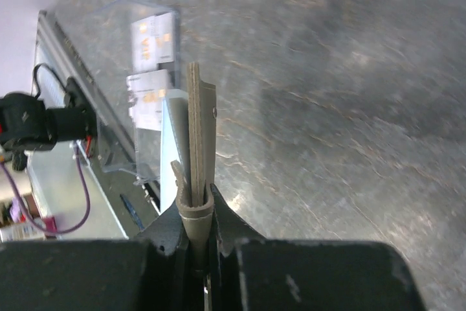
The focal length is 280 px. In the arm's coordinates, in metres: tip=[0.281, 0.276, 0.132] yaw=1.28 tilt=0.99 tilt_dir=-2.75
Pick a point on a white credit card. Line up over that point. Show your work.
White credit card: pixel (148, 84)
Spot straight below the gripper: (304, 157)
Gap right in the image ≈ -0.199 m
Gap up in the image ≈ 0.070 m
Image right, in the arm's axes = (cos(yaw), sin(yaw)) = (cos(1.28), sin(1.28)) = (0.287, 0.958)
Image up, in the arm's axes = (-sin(yaw), cos(yaw)) = (-0.958, 0.287)
Move = gap right × image right + gap up × image up = -0.199 × (0.287, 0.958) + 0.070 × (-0.958, 0.287) = (-0.124, -0.171) m
New position = tip + move = (0.281, 0.276) + (-0.124, -0.171) = (0.157, 0.105) m
Distance to move = √((-0.124)² + (-0.171)²) = 0.211 m
Lined up before moving (within 0.02 m)? 0.211 ≥ 0.02, so no
